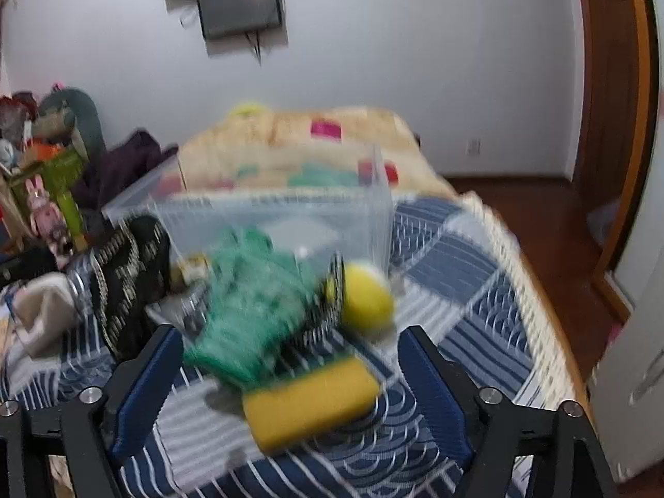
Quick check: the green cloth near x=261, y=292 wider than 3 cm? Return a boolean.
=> True
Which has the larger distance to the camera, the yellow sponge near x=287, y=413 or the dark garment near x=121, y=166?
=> dark garment
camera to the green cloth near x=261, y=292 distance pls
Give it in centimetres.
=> 19.6
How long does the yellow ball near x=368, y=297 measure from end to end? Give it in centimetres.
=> 4.5
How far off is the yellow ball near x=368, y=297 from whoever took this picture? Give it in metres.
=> 0.191
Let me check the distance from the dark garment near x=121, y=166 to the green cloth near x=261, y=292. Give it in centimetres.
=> 79.1
